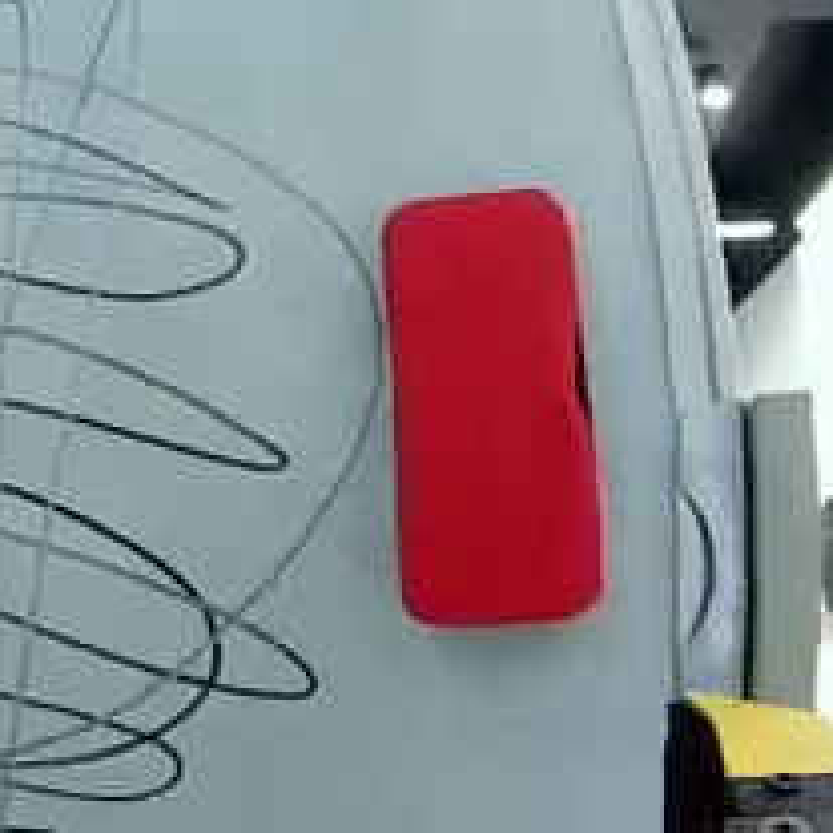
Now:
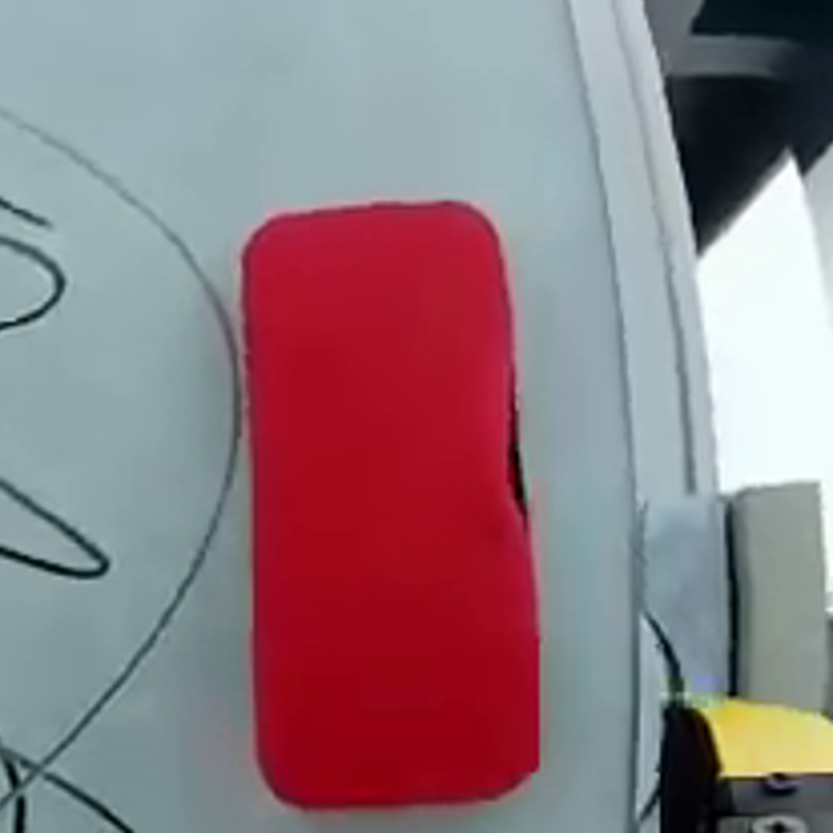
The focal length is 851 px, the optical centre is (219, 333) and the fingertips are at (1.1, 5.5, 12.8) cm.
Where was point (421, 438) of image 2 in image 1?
[511, 366]
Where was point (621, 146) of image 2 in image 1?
[660, 133]
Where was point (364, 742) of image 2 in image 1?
[479, 580]
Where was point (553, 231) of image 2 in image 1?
[609, 204]
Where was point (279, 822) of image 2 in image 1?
[422, 642]
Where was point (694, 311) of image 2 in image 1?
[717, 265]
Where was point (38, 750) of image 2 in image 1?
[233, 603]
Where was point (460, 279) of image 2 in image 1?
[537, 249]
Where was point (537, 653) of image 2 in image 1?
[597, 514]
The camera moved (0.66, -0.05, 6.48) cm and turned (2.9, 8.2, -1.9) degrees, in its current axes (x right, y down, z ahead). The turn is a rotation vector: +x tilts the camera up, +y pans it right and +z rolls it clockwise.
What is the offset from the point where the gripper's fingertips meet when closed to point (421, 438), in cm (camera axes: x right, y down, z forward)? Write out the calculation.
Match in image 1: (511, 366)
Lens distortion: too large to triangulate
Depth by eye ≈ 15.0 cm
Right of the camera = (x − centre x) × depth ÷ focal length = (421 − 219) × 15.0 ÷ 851 = 3.6 cm
Down from the camera = (y − centre y) × depth ÷ focal length = (438 − 333) × 15.0 ÷ 851 = 1.9 cm
Offset = (right, down, depth) − fingertips = (3.6, 1.9, 15.0) − (1.1, 5.5, 12.8) = (2.5, -3.6, 2.2) cm
Between the fingers? no
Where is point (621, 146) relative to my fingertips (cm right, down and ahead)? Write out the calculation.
Match in image 1: (660, 133)
Lens distortion: too large to triangulate
Depth by eye ≈ 17.2 cm
Right of the camera ≈ 9.0 cm
Down from the camera ≈ -4.2 cm
Offset = (right, down, depth) − fingertips = (9.0, -4.2, 17.2) − (1.1, 5.5, 12.8) = (7.9, -9.7, 4.4) cm
Between the fingers? no
